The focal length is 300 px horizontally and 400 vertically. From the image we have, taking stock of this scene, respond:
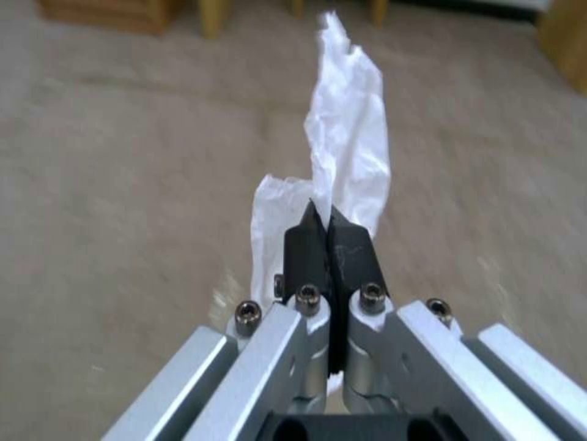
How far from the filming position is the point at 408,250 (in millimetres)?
646

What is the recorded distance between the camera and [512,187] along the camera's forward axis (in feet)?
2.544

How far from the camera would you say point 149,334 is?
0.511 meters

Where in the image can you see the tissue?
(348, 135)

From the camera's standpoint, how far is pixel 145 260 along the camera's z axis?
1.911 feet

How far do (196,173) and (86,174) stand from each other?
0.802 feet

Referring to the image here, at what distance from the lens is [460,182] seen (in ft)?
2.522

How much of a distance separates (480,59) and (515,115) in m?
0.275

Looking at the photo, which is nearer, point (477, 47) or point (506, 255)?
point (506, 255)

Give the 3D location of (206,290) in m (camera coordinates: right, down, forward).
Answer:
(-0.163, 0.097, 0.563)

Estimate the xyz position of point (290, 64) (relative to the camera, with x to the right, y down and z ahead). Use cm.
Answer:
(-1.2, -39.6, 100.5)

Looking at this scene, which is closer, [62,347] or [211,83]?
[62,347]

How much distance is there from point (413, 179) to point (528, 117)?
20.15 inches

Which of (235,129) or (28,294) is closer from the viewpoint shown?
(28,294)

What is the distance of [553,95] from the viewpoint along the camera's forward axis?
1033 millimetres

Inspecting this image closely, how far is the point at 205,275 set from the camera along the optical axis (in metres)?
0.577

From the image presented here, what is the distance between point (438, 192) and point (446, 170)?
0.249 ft

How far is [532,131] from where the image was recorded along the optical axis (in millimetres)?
912
